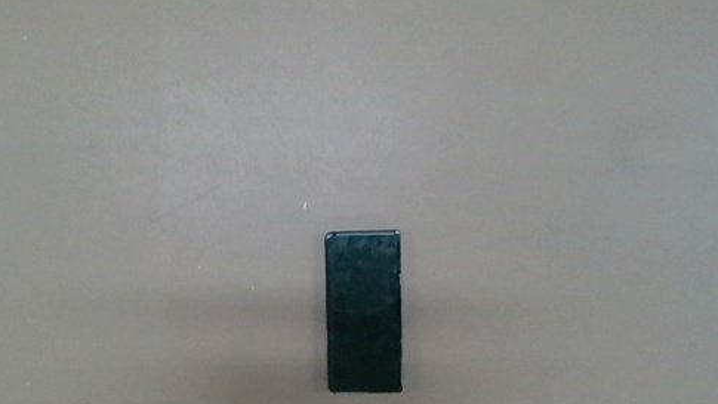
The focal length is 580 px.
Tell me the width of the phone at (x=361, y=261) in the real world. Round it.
7 cm

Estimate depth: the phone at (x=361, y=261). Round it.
54 cm

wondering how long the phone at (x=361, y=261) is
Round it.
15 cm

